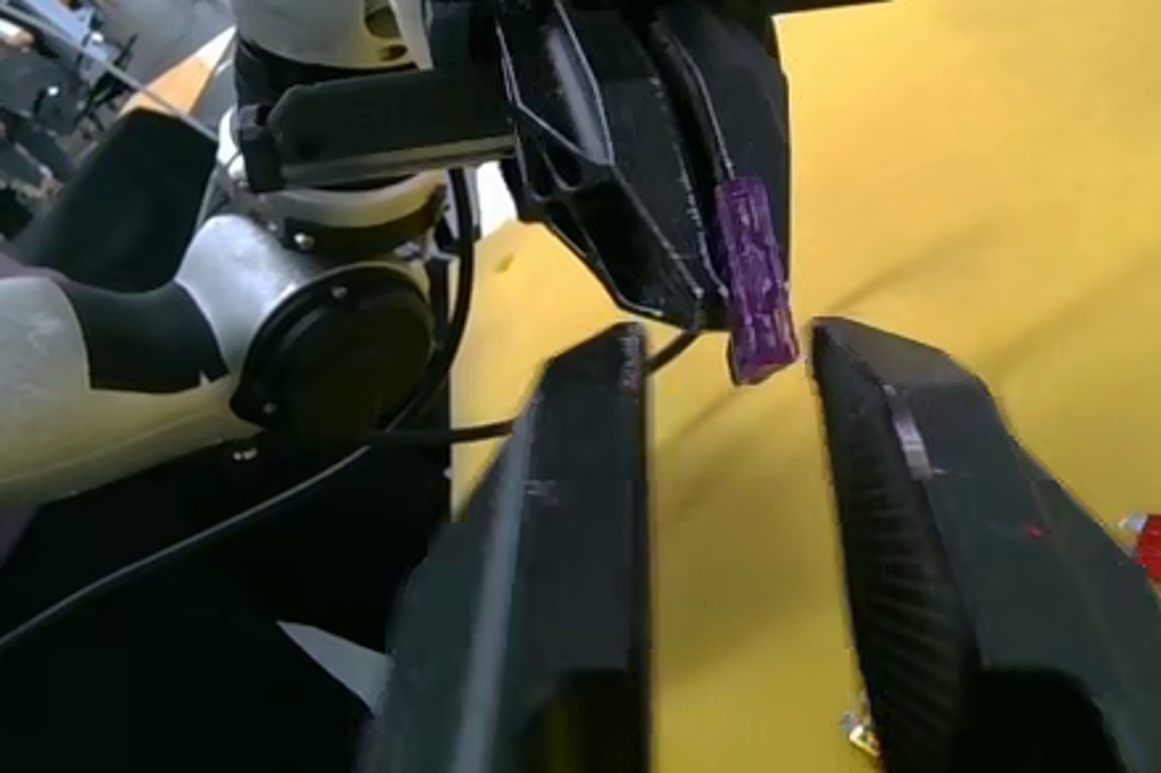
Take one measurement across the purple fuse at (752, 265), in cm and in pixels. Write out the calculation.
True size ≈ 2.1 cm
Opposite edges: (741, 174), (766, 378)
Size in pixels = sqrt((766 - 741)^2 + (378 - 174)^2) = 206 px
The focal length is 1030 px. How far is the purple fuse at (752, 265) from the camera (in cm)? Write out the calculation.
Distance from the camera = focal length * true size / size in pixels = 1030 * 2.1 / 206 = 10.5 cm
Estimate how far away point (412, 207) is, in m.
0.33
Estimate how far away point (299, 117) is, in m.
0.17
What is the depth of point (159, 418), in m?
0.31
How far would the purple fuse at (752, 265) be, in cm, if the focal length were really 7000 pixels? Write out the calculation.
Distance from the camera = focal length * true size / size in pixels = 7000 * 2.1 / 206 = 71.4 cm
